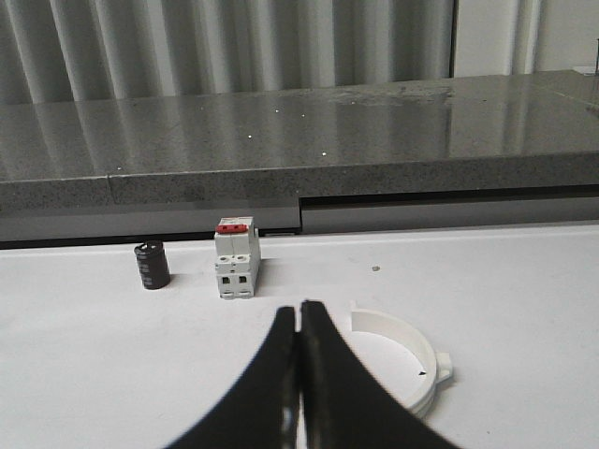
Which way to the small black cylinder at <151, 256> from the tool tip, left or right? Answer in JSON.
Answer:
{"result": "left"}
What forward advance puts the fingertips level with the small black cylinder at <151, 256>, in cm? Answer in JSON.
Answer:
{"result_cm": 34.0}
